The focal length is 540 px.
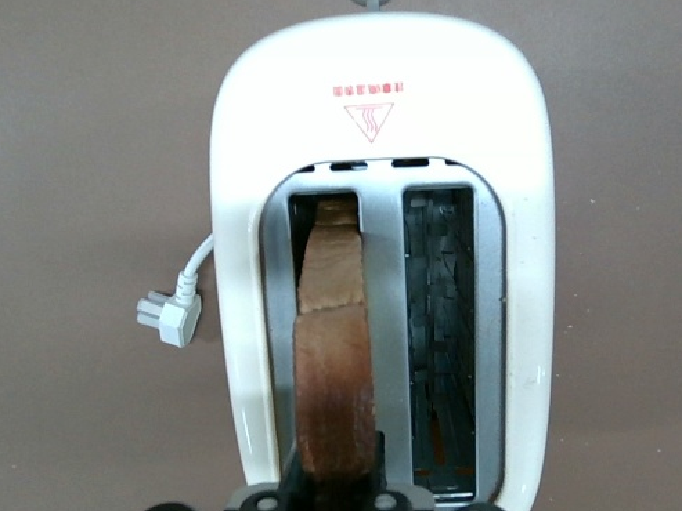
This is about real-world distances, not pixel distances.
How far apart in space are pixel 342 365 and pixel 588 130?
275mm

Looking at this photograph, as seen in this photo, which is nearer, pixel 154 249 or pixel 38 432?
pixel 154 249

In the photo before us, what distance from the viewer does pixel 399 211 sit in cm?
19.6

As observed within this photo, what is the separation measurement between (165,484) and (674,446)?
37.6 centimetres

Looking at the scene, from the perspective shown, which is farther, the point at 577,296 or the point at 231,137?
the point at 577,296

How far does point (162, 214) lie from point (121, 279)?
56mm

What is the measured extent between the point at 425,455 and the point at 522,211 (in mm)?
109

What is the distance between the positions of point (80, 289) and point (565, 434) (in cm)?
35.8

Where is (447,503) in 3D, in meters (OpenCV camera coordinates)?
(0.044, 0.104, 0.220)

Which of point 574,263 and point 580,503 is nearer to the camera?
point 574,263

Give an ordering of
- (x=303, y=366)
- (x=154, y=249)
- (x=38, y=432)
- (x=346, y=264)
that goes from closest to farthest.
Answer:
(x=303, y=366), (x=346, y=264), (x=154, y=249), (x=38, y=432)

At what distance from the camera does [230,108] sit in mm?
190

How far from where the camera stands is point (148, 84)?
35.0cm

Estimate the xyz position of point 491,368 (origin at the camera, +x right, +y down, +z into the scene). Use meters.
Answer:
(0.058, 0.043, 0.203)

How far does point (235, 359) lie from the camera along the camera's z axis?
0.695 feet

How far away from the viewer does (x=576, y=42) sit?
32.1 centimetres

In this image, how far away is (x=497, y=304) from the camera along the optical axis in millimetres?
197

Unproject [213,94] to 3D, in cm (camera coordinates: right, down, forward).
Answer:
(-8.1, -10.3, 34.7)

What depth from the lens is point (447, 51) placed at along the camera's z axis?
18.0 centimetres

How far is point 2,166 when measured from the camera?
370 millimetres

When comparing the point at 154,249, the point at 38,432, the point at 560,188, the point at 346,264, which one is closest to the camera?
the point at 346,264

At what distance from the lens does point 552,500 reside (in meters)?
0.385

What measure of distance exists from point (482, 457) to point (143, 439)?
11.18 inches
